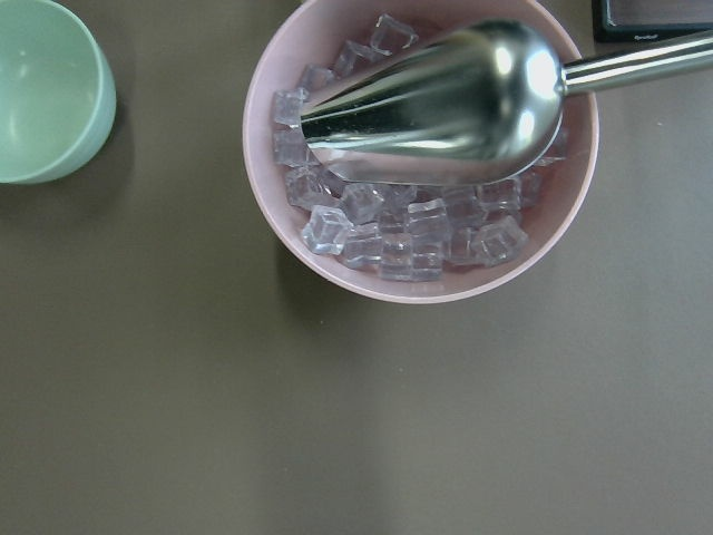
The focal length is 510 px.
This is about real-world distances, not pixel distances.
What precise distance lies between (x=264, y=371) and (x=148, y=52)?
0.267 m

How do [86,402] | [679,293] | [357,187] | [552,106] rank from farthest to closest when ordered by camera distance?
[86,402]
[679,293]
[357,187]
[552,106]

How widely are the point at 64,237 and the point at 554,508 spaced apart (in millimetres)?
412

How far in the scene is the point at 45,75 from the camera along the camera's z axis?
0.407 metres

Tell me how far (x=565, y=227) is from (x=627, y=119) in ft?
0.503

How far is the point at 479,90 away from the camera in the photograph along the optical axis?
27.2 cm

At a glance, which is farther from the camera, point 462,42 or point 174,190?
point 174,190

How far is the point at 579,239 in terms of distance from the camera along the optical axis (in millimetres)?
369

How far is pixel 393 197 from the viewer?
12.69 inches

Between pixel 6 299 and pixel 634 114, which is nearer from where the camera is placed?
pixel 634 114

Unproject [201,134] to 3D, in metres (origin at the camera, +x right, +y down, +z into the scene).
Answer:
(-0.121, -0.102, 0.399)

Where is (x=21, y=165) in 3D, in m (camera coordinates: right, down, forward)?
(-0.259, -0.077, 0.396)

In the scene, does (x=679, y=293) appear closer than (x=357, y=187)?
No

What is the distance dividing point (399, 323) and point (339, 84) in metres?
0.169

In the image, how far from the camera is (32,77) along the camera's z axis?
0.408 meters

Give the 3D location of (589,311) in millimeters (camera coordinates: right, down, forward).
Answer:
(164, 32, 364)

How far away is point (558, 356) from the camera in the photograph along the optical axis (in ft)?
1.190

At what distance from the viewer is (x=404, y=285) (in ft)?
1.054

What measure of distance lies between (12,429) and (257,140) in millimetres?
295

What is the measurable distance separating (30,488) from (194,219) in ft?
0.774

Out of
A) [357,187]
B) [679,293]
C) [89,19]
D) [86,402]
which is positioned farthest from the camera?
[89,19]

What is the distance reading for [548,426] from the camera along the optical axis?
1.178ft

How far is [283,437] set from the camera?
373mm
